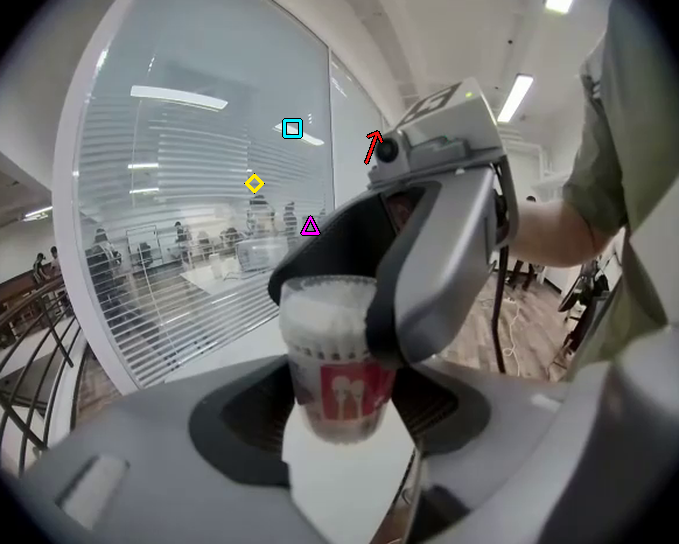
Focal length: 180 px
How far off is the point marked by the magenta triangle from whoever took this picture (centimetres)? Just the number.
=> 85.1
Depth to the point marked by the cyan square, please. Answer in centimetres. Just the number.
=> 63.6
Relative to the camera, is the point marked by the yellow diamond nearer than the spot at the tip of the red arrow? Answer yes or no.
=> yes
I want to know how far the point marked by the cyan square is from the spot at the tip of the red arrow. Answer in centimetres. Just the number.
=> 124.8
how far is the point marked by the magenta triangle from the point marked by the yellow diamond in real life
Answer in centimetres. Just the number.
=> 34.5
